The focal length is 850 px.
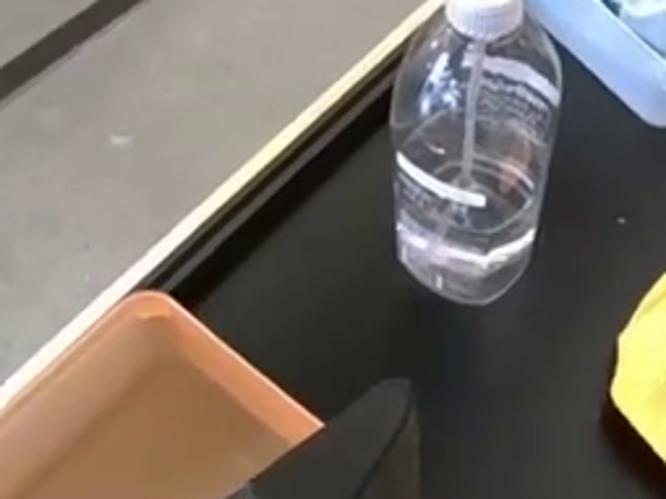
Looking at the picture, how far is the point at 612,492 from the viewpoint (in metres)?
0.441

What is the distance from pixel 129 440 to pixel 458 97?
26.1 cm

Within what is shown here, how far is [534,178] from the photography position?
430 millimetres

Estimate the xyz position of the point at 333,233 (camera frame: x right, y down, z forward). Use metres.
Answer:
(0.002, -0.010, 0.544)

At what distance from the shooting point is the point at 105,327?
459 millimetres

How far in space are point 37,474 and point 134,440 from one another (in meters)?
0.050

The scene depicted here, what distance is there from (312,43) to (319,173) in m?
1.283

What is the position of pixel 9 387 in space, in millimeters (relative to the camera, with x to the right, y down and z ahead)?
(-165, 73, 471)

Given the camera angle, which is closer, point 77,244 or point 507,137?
point 507,137

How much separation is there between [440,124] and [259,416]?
18.9 cm

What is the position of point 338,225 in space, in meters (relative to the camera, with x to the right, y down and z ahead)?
(0.005, -0.015, 0.547)

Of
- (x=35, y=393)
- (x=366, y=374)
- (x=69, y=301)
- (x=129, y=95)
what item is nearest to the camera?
(x=35, y=393)

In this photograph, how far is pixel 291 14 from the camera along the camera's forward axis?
1.847 metres

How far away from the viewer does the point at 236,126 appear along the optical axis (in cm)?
169.6

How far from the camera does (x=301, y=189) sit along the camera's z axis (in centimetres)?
56.3

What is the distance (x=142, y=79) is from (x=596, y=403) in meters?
1.480

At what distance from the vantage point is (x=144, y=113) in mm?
1737

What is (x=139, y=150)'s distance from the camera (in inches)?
66.50

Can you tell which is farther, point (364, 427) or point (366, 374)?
point (366, 374)

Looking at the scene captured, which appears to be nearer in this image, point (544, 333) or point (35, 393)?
point (35, 393)

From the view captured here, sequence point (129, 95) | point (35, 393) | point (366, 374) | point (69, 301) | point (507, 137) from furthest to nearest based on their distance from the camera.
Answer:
1. point (129, 95)
2. point (69, 301)
3. point (366, 374)
4. point (35, 393)
5. point (507, 137)

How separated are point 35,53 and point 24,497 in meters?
1.540

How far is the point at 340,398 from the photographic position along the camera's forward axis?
1.599 ft
